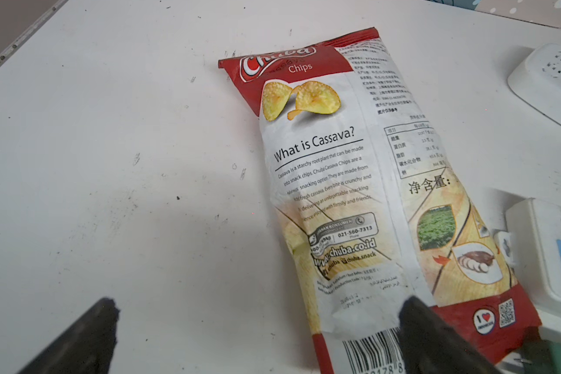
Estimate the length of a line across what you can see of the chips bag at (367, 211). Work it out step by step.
True size ≈ 13.9 cm
Endpoints: (283, 239), (460, 182)
Size in the image = √((460 - 283)² + (239 - 182)²) = 186 px
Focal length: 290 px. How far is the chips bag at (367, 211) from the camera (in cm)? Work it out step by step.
Distance = focal length × true size / size in the image = 290 × 13.9 / 186 = 21.7 cm
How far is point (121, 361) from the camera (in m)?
0.191
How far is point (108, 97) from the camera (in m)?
0.307
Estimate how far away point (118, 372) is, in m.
0.188
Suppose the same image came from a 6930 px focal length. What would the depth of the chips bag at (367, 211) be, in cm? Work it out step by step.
Distance = focal length × true size / size in the image = 6930 × 13.9 / 186 = 517.9 cm
